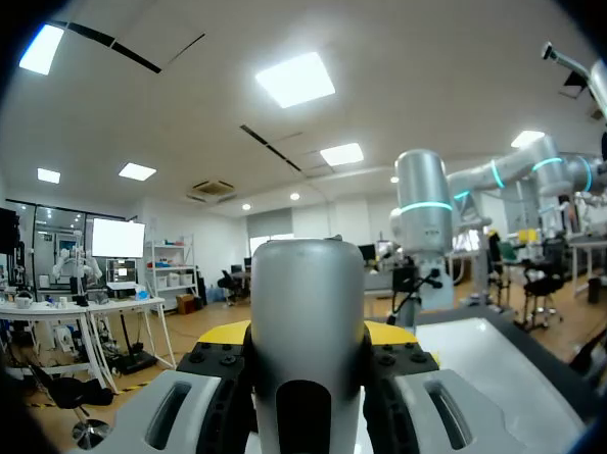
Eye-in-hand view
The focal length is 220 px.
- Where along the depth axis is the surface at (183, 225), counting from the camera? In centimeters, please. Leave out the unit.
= 468.0
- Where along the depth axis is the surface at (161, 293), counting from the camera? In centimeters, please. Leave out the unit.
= 374.0
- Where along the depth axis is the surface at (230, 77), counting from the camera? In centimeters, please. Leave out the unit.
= 154.8
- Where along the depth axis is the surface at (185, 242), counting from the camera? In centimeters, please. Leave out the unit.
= 465.9
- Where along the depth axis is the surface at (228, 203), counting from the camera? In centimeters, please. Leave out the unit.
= 506.4
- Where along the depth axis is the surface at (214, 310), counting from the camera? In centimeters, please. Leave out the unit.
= 412.6
